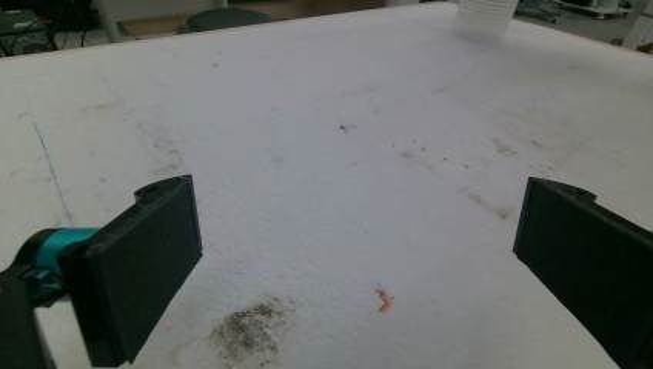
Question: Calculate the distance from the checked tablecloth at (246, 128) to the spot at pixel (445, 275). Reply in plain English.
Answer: I can't see the checked tablecloth here.

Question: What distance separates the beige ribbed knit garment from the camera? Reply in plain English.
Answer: I can't see the beige ribbed knit garment here.

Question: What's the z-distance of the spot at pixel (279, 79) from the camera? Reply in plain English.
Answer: Depth: 30.5 centimetres.

